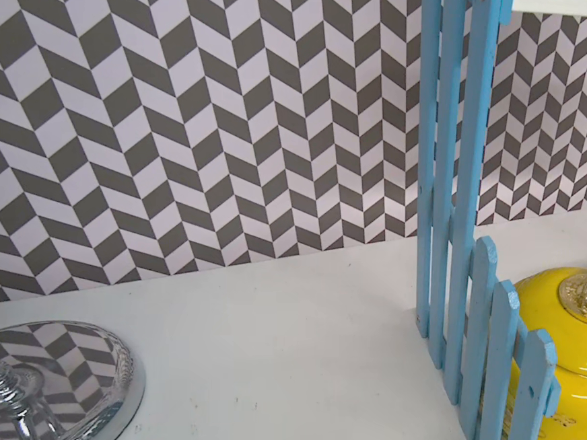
Need depth of the point at <295, 333> from the camera. Use centimeters.

Roughly 43.2cm.

How far is the point at <289, 181> to the point at <371, 77> in centimeters?

Roughly 12.6cm.

Estimate the true distance between the point at <54, 204> and the point at <295, 333>. Use centimeters.

Roughly 21.9cm.

Distance of the point at <233, 134> from camera < 85cm? (yes/no)

Yes.

distance from camera to the point at <125, 414> in centimeters?

Roughly 37.3cm.

